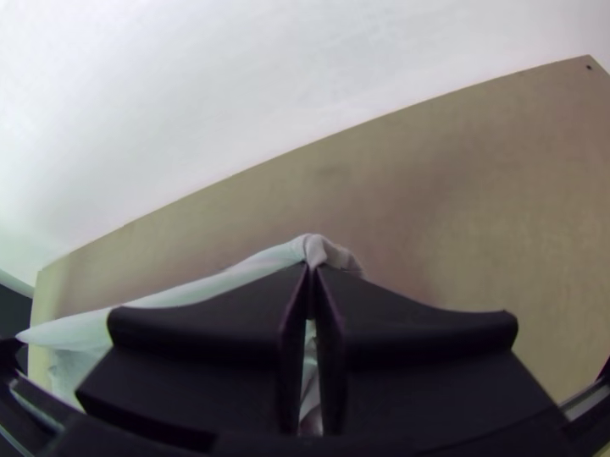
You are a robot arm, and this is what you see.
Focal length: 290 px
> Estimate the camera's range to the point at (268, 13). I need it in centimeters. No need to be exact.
18
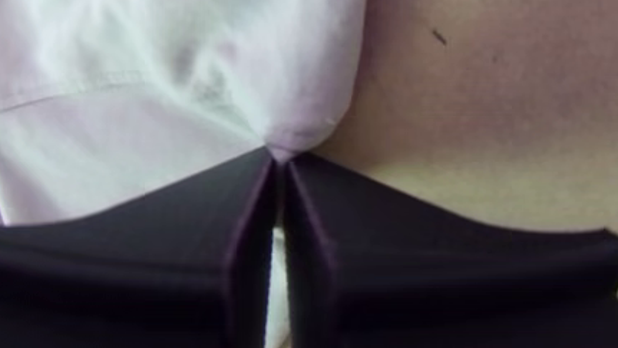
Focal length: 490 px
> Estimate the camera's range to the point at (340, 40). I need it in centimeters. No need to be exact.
9
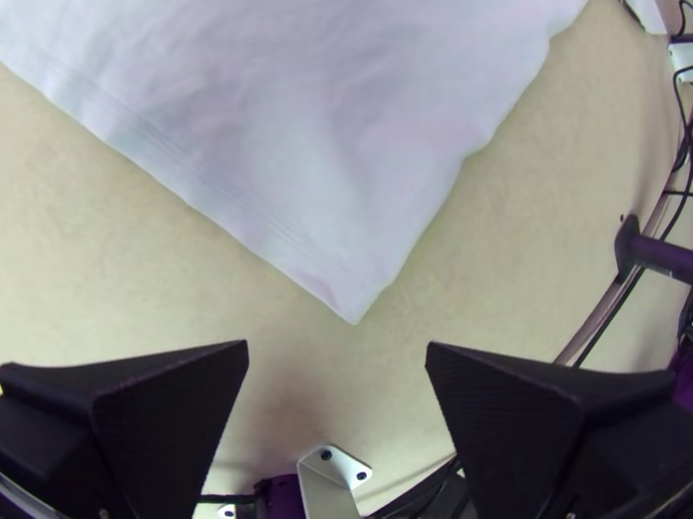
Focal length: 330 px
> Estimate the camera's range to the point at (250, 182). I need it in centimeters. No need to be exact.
14
